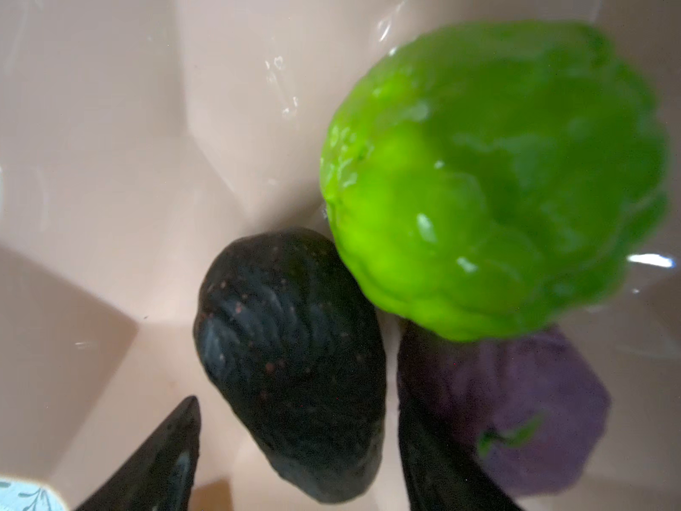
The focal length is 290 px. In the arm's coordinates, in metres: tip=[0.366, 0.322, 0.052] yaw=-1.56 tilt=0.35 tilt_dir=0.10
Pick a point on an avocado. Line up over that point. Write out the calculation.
Avocado: pixel (292, 367)
Spot straight below the gripper: (298, 412)
Error right in the image ≈ -0.001 m
Error up in the image ≈ 0.024 m
Image right, in the arm's axes = (cos(yaw), sin(yaw)) = (cos(-1.56), sin(-1.56)) = (0.011, -1.000)
Image up, in the arm's axes = (-sin(yaw), cos(yaw)) = (1.000, 0.011)
Move = error right · image right + error up · image up = -0.001 · (0.011, -1.000) + 0.024 · (1.000, 0.011) = (0.024, 0.001) m
Goal = tip + move = (0.366, 0.322) + (0.024, 0.001) = (0.390, 0.323) m
Length of the move = √(0.024² + 0.001²) = 0.024 m
Lined up already (within 0.02 m)? 0.024 ≥ 0.02, so no
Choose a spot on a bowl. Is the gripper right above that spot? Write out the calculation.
Bowl: pixel (84, 176)
Spot straight below the gripper: (298, 412)
Error right in the image ≈ -0.061 m
Error up in the image ≈ 0.071 m
Image right, in the arm's axes = (cos(yaw), sin(yaw)) = (cos(-1.56), sin(-1.56)) = (0.011, -1.000)
Image up, in the arm's axes = (-sin(yaw), cos(yaw)) = (1.000, 0.011)
Move = error right · image right + error up · image up = -0.061 · (0.011, -1.000) + 0.071 · (1.000, 0.011) = (0.070, 0.062) m
Goal = tip + move = (0.366, 0.322) + (0.070, 0.062) = (0.436, 0.384) m
Length of the move = √(0.070² + 0.062²) = 0.094 m
Lined up (within 0.02 m)? 0.094 ≥ 0.02, so no
